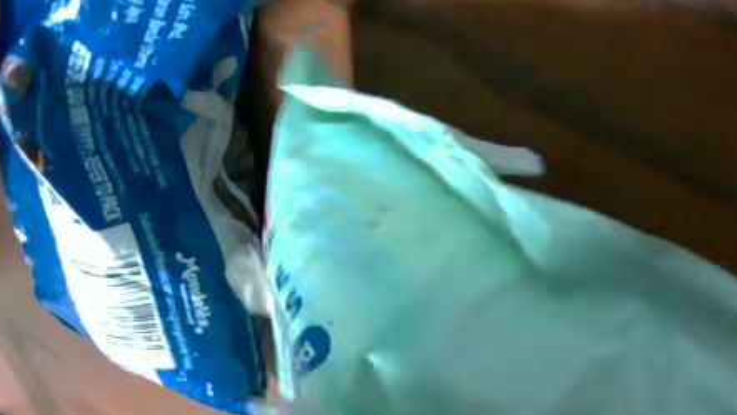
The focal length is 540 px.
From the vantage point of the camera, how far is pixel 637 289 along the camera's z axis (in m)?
0.066

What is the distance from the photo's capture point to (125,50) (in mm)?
88

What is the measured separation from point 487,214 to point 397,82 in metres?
0.029

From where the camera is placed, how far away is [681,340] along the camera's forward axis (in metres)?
0.062

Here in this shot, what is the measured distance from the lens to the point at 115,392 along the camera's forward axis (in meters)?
0.244

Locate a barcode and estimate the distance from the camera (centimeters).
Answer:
(117,285), 10.4 centimeters

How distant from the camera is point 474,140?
0.084m

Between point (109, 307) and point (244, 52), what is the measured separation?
2.25 inches

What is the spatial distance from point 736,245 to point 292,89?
0.242 feet

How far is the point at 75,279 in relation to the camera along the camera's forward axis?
0.349ft

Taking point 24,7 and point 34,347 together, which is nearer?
point 24,7

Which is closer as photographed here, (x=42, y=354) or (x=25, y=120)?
(x=25, y=120)

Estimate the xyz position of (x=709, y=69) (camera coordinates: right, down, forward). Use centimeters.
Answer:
(4.0, -1.6, 6.2)

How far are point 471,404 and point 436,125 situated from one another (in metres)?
0.041

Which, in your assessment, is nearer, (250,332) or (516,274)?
(516,274)

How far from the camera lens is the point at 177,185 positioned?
0.108m

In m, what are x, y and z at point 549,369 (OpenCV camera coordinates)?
(0.022, 0.020, 0.064)

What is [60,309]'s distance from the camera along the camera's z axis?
0.114 metres
